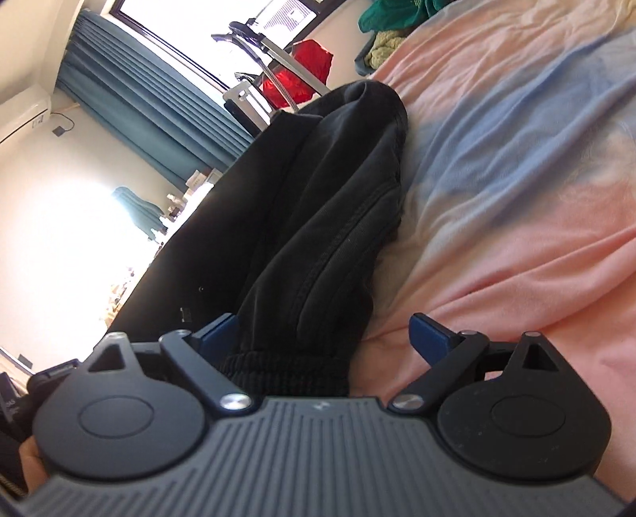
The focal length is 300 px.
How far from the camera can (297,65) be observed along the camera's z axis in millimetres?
1020

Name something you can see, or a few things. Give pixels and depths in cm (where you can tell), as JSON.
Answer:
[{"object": "ribbed band", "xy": [286, 374]}, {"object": "trousers", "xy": [314, 215]}, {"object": "bed cover", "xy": [517, 179], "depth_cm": 17.1}]

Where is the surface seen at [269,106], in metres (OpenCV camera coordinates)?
(-0.249, -0.656, 1.229)

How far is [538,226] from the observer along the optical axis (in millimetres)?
144

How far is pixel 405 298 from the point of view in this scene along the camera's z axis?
0.643 feet

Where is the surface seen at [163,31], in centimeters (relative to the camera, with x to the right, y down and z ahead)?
(-116.5, -158.3, 146.8)

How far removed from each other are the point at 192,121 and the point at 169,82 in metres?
0.33

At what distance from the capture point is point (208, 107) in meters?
1.62

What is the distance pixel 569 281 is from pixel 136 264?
1.60 meters

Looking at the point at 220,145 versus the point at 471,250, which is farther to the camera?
the point at 220,145

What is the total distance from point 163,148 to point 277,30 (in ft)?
3.75

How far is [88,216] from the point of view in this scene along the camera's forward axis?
1386mm

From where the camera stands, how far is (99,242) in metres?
1.39

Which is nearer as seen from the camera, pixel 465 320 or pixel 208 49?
pixel 465 320

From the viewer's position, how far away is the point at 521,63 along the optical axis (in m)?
0.24

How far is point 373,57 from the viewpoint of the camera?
47.29 inches

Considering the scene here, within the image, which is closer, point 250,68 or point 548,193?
point 548,193

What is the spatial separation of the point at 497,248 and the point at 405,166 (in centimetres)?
17.7
